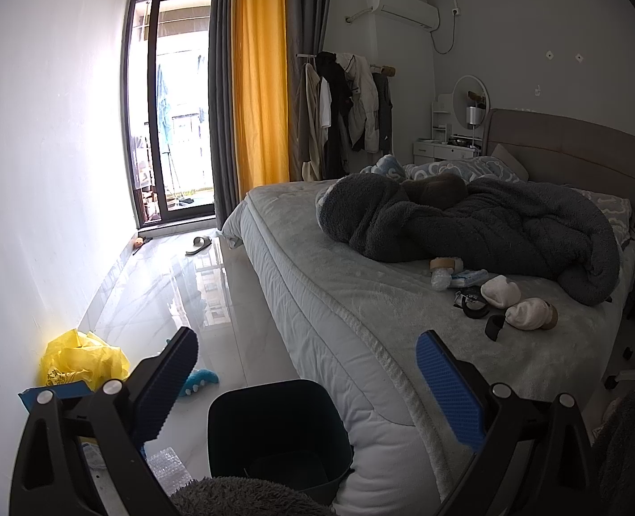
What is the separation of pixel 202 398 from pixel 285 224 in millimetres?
607

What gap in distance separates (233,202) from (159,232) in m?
0.710

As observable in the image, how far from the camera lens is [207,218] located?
215.6 centimetres

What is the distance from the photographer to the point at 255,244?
96.8 centimetres

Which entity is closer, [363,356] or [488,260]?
[363,356]

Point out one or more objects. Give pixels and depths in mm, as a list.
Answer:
- glossy floor (159,296): 1228 mm
- slipper (198,245): 1783 mm
- bin (275,431): 514 mm

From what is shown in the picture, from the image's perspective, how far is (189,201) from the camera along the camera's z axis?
7.442 ft

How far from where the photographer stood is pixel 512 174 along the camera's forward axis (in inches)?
56.39

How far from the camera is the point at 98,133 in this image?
1196 mm

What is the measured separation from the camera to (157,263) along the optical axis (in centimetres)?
157.0

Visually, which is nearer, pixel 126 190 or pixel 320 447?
pixel 320 447

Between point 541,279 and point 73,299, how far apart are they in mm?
1614

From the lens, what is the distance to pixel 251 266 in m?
1.516

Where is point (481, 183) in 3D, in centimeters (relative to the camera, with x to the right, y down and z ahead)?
(50.5, -22.4, 71.3)

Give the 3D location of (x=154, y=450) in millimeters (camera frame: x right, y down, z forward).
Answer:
(-440, 535, 517)

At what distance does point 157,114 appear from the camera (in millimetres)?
1789

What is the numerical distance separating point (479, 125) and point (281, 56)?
1.818m

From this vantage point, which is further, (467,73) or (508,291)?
(467,73)
